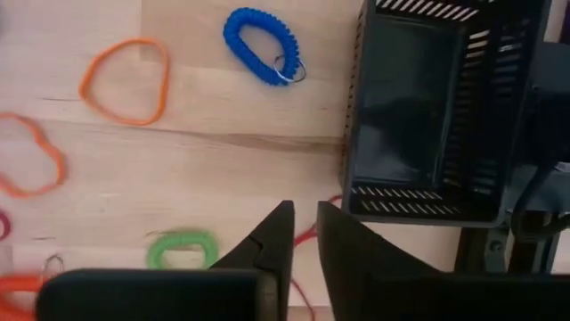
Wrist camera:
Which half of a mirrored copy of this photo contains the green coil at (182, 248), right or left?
right
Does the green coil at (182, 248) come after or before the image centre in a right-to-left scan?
after
